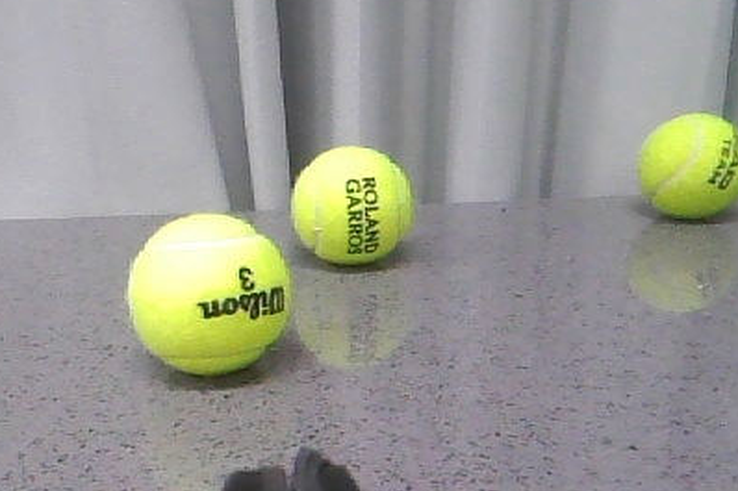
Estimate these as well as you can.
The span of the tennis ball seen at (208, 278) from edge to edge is 0.066 metres.
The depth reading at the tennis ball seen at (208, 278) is 0.357 metres.
